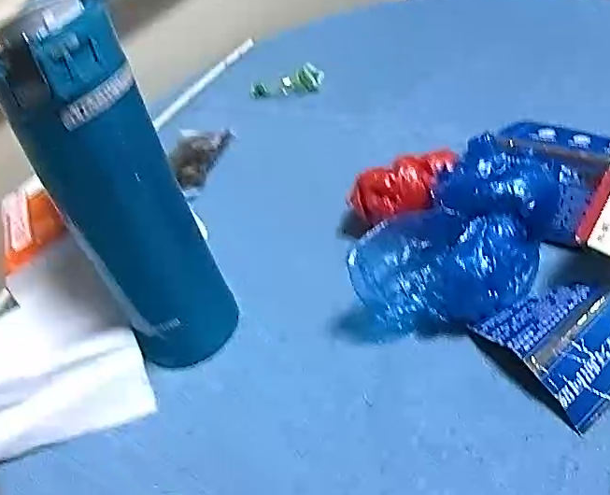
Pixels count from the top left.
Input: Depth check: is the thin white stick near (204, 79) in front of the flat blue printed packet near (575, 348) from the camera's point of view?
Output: No.
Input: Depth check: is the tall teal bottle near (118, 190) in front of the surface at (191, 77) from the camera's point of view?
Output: Yes.
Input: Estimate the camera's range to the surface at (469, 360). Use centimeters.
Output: 29.2 centimeters.
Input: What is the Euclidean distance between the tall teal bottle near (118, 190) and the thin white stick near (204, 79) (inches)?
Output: 18.3 inches.
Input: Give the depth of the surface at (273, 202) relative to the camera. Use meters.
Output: 0.455 meters.
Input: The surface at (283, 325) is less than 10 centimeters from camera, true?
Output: No.
